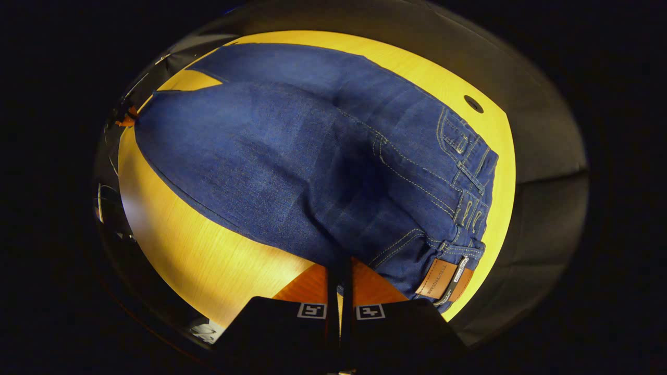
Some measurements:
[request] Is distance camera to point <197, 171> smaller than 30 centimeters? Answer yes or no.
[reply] Yes
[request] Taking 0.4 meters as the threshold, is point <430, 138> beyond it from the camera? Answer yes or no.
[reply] No
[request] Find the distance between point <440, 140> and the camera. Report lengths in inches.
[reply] 6.5
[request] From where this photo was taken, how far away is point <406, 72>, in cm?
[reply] 21.2
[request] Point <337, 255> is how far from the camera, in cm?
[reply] 13.5
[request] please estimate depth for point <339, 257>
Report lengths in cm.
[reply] 13.4
